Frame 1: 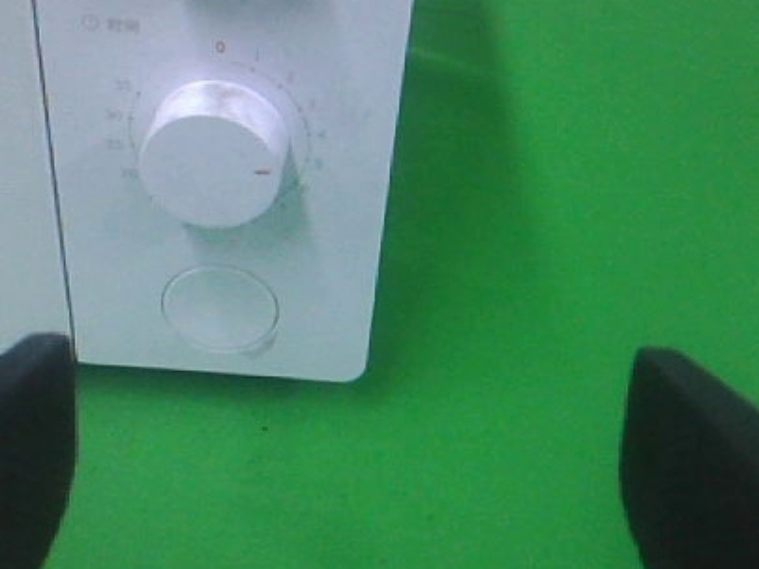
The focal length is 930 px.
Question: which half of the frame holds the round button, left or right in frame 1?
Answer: Left.

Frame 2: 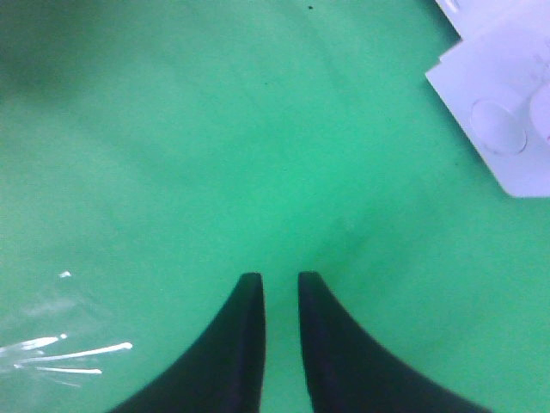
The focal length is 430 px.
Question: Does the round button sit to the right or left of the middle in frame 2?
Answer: Right.

